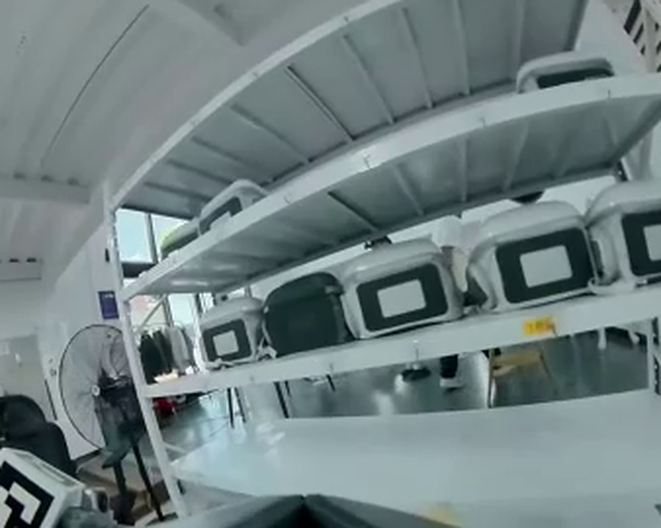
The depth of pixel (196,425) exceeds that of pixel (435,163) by 2.5 m.
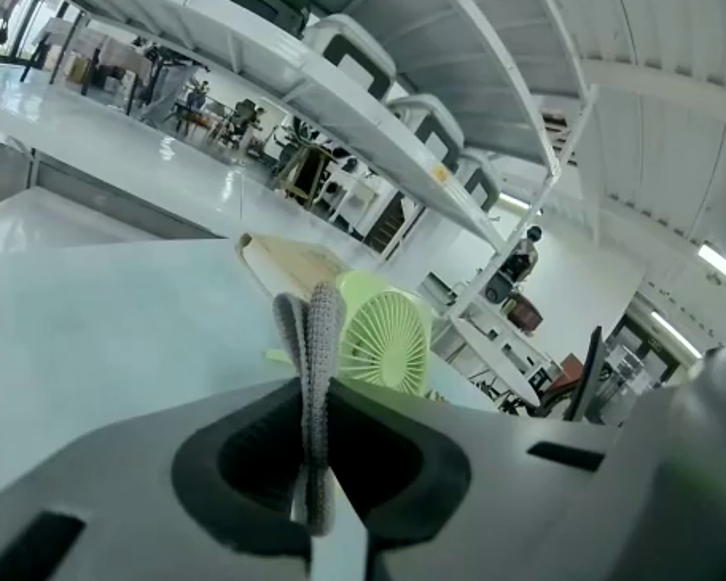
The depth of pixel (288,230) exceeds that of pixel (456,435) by 0.6 m.
